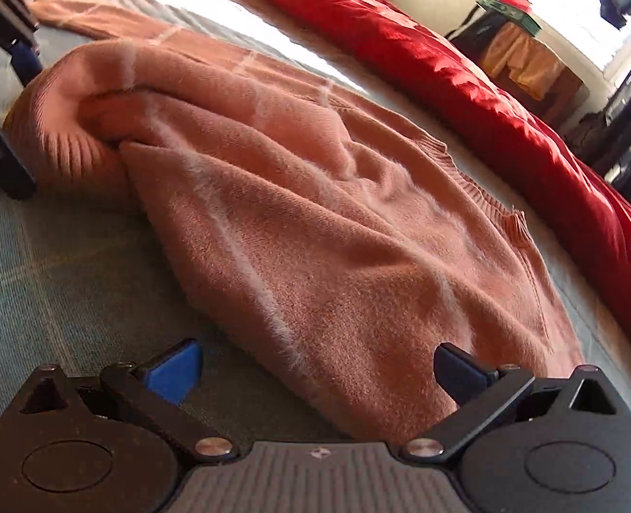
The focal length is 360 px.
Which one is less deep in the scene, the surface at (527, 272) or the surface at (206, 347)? the surface at (206, 347)
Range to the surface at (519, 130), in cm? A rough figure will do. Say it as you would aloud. fifty centimetres
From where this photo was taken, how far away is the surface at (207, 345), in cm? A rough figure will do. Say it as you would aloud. sixteen centimetres
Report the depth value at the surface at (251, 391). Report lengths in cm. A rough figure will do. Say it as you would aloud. sixteen centimetres
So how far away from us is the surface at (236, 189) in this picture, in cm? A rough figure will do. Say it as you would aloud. sixteen centimetres
